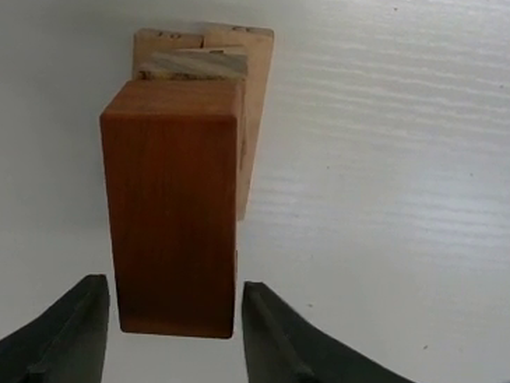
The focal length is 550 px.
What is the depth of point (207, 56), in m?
0.157
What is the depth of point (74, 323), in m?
0.105
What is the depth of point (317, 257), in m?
0.246
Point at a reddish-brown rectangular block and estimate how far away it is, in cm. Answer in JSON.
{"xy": [168, 132], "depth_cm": 11.8}
